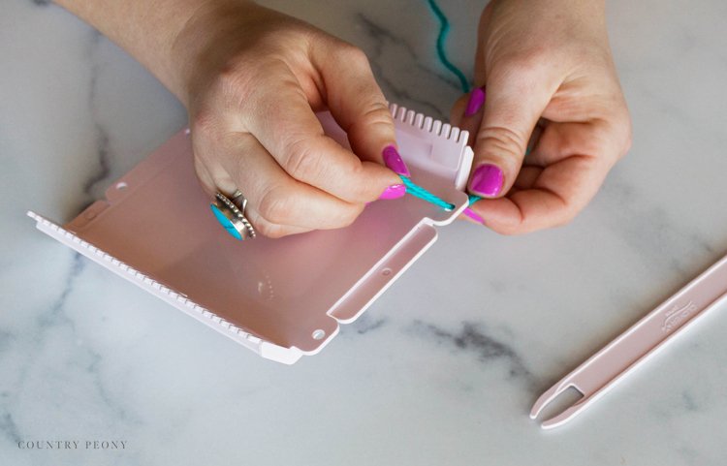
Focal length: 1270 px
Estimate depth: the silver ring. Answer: 19.0 inches
